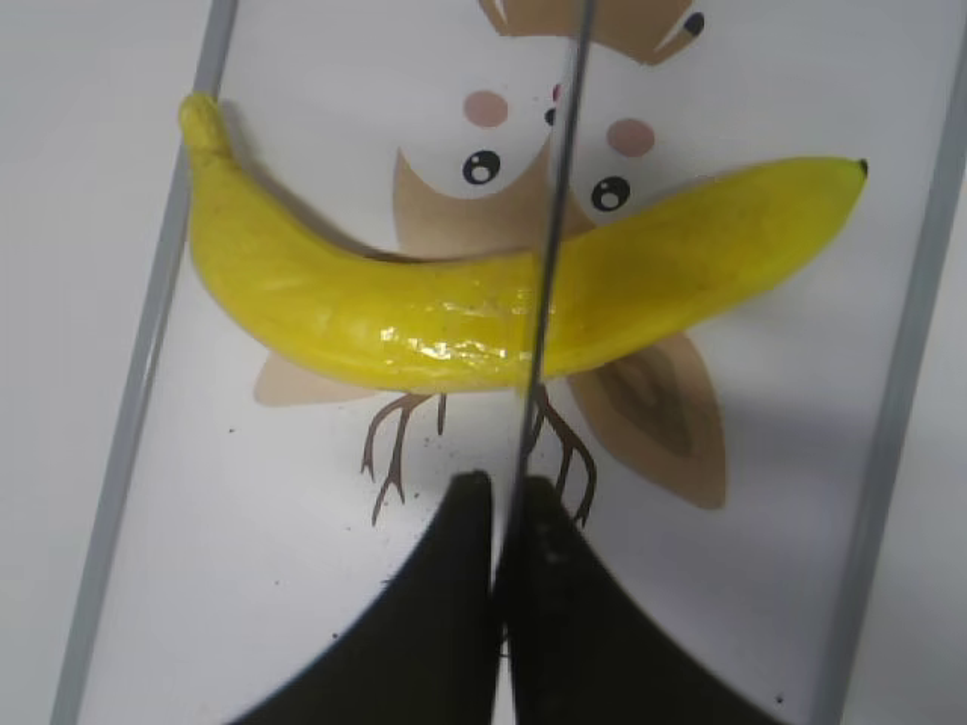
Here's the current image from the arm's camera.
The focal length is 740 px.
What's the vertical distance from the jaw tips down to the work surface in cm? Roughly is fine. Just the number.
10

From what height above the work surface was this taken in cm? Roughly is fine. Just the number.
22

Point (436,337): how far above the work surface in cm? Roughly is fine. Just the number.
3

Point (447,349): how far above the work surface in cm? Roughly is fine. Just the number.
3

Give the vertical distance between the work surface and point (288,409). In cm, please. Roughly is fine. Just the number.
0

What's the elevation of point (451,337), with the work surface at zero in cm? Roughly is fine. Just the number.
3

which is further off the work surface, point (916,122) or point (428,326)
point (428,326)

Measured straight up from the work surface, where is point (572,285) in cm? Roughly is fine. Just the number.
3

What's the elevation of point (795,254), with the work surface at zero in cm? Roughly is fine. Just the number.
3

